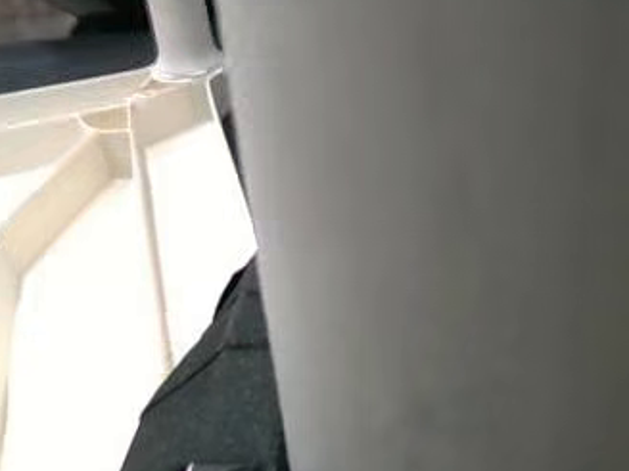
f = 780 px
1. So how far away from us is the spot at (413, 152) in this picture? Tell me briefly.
The z-distance from the camera to the spot at (413, 152) is 5.1 centimetres.
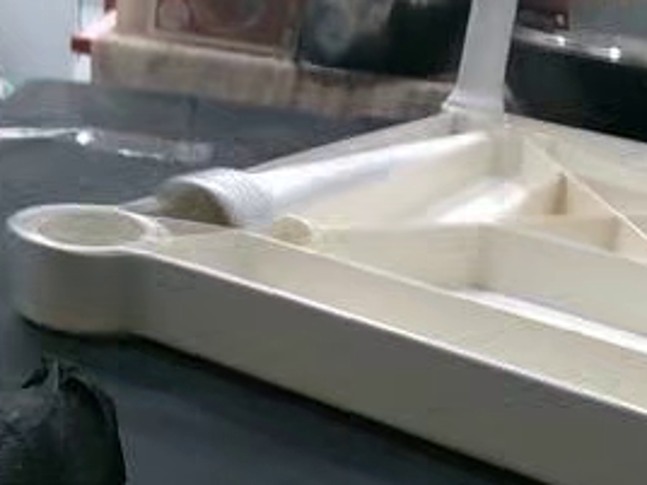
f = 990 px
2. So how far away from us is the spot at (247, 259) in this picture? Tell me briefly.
The z-distance from the camera to the spot at (247, 259) is 37.4 centimetres.
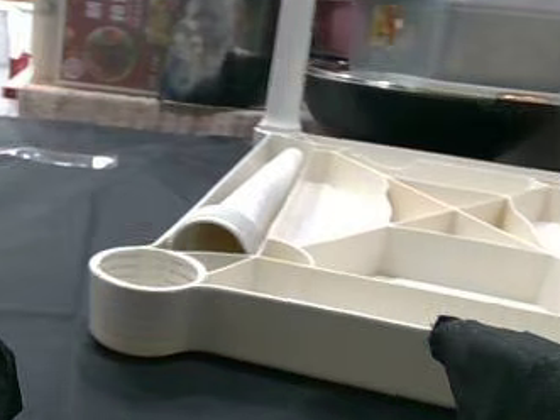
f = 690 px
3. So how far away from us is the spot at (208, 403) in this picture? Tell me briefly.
The z-distance from the camera to the spot at (208, 403) is 27.9 centimetres.
